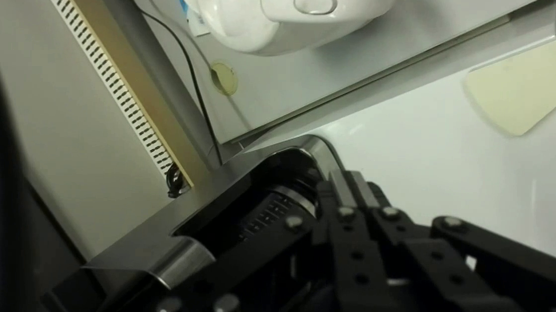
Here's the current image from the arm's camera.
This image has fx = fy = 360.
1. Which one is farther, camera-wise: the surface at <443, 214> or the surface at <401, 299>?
the surface at <443, 214>
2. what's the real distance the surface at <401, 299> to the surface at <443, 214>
362 mm
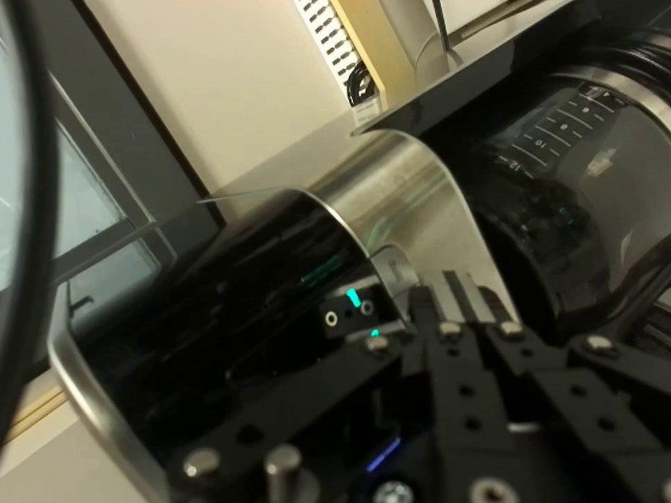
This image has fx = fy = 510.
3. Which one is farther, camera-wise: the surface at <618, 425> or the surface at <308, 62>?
the surface at <308, 62>
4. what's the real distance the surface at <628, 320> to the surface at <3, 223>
600 mm
